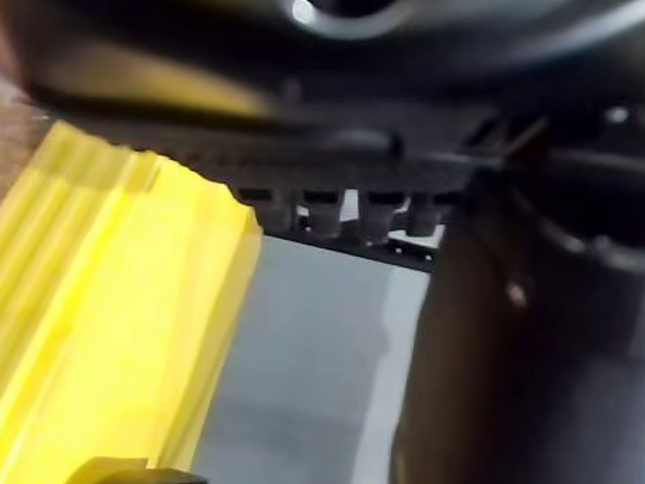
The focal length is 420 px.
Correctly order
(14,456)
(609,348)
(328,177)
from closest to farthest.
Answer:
(609,348), (328,177), (14,456)

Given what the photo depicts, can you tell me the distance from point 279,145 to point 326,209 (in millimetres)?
44

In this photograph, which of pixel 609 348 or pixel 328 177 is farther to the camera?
pixel 328 177

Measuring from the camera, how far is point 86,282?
0.208 metres

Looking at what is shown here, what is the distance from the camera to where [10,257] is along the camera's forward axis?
0.649 ft

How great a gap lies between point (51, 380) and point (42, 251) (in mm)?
58

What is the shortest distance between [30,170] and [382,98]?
22.5 cm

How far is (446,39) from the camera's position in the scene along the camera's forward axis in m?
0.044

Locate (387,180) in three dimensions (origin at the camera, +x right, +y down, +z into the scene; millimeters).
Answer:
(11, -10, 68)

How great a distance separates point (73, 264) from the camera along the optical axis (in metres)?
0.202

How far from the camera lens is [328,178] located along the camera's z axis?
0.071 meters

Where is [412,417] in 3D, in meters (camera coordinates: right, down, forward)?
(0.014, 0.028, 0.064)

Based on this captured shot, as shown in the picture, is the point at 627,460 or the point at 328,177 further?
the point at 328,177

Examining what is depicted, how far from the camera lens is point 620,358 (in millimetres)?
42

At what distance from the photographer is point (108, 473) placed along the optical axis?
0.279 meters

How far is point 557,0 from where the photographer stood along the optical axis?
0.137 feet

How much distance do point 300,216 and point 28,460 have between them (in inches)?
6.64

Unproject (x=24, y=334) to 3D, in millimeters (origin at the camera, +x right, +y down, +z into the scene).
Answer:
(-126, 40, 185)

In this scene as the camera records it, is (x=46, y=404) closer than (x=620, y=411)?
No

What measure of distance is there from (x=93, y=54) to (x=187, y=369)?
0.444 meters

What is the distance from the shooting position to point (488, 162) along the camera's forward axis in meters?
0.055

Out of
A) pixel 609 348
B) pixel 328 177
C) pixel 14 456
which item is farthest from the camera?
pixel 14 456
